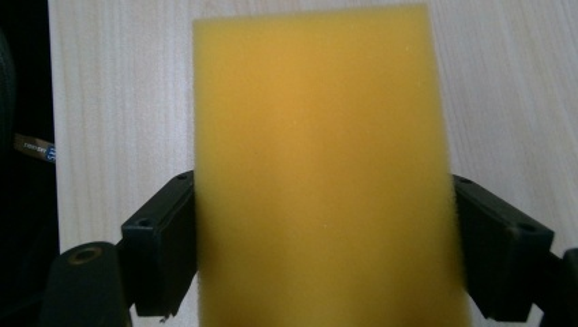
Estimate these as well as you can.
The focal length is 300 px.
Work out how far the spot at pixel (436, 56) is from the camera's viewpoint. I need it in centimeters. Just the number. 11.9
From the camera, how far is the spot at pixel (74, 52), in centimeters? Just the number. 12.4
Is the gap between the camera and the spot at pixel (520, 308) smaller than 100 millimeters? yes
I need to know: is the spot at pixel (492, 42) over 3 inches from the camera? yes
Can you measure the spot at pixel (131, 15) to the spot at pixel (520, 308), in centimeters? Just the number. 16.4
